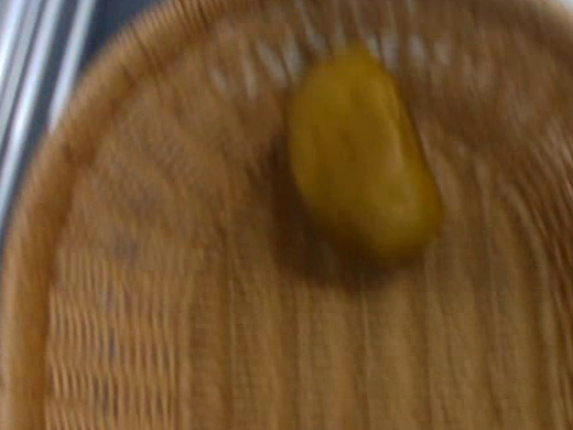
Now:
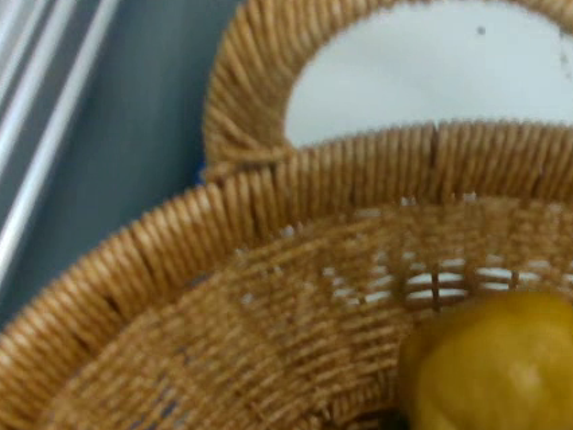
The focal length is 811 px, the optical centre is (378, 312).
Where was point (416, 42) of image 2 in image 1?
out of view
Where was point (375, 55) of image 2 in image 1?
out of view
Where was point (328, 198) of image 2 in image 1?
[248, 10]
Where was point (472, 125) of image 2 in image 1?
out of view
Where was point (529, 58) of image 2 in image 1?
out of view
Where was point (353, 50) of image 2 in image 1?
out of view
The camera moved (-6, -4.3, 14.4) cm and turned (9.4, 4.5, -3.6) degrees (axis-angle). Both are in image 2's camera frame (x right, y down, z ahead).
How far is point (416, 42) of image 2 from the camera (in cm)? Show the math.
In image 1: out of view, so can't triangulate
Estimated depth ≈ 30.8 cm
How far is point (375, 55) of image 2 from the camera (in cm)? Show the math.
In image 1: out of view, so can't triangulate
Estimated depth ≈ 30.8 cm
